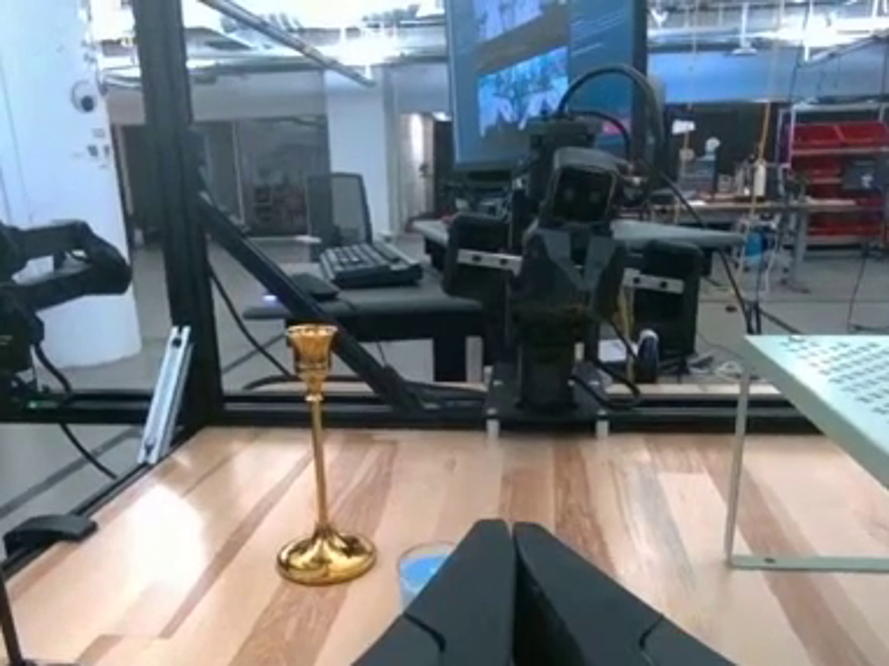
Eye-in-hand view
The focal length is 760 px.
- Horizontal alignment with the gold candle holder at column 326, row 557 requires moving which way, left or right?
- Compared with the jaws, the gold candle holder is off to the left.
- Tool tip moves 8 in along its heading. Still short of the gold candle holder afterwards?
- Yes
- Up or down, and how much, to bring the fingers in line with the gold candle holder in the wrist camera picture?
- In the wrist camera image, the vertical offset of the gold candle holder from the gripper's pointing line is 7.8 in down.
